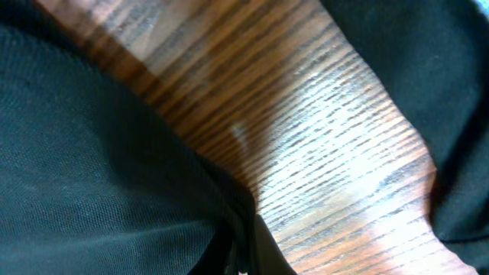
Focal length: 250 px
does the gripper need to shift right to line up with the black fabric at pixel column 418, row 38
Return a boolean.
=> true
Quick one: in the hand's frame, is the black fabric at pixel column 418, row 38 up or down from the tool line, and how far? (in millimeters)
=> 68 up
